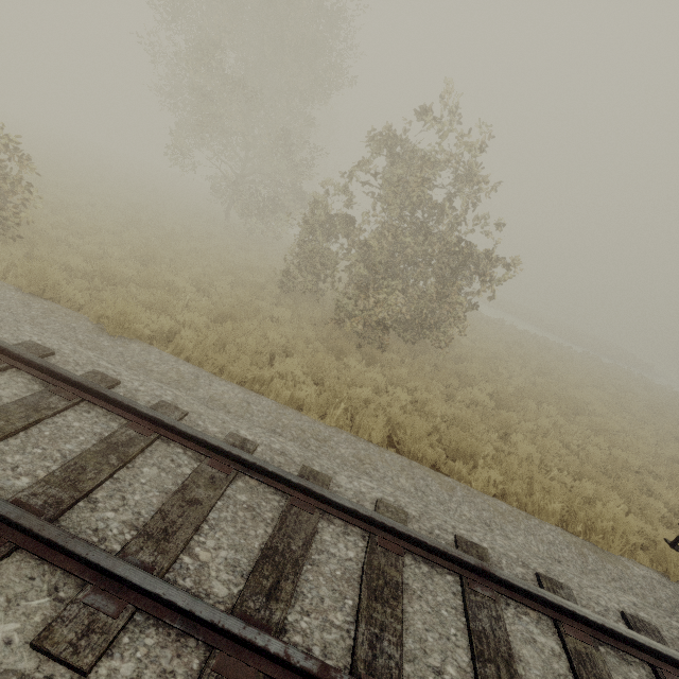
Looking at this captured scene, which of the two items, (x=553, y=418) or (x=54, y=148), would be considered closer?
(x=553, y=418)

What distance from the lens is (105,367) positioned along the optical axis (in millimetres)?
4848

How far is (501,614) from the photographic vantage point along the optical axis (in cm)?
342

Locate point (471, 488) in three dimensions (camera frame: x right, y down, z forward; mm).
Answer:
(2178, 2458, 5598)

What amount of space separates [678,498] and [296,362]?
966 cm

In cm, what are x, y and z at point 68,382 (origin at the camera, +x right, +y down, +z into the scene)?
(-330, 52, 414)

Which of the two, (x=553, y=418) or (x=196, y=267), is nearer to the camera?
(x=553, y=418)

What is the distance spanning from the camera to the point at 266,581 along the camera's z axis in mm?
2922

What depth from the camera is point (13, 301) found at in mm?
5773

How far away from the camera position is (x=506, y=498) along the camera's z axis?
6.29 metres

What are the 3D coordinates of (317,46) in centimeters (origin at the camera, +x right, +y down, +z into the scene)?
(-114, -1534, 1775)

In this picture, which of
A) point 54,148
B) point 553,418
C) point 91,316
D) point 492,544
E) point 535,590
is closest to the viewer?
point 535,590

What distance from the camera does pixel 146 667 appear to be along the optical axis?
223 centimetres

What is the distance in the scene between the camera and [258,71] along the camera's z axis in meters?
19.5

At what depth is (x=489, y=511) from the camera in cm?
514

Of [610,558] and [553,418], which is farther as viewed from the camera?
[553,418]

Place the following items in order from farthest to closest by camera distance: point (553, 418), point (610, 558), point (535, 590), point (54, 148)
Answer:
point (54, 148)
point (553, 418)
point (610, 558)
point (535, 590)

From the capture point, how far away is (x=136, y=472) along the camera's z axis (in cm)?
350

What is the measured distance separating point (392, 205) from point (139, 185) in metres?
22.6

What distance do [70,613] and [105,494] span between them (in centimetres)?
103

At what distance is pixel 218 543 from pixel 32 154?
27.4m

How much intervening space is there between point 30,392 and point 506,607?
5822 mm
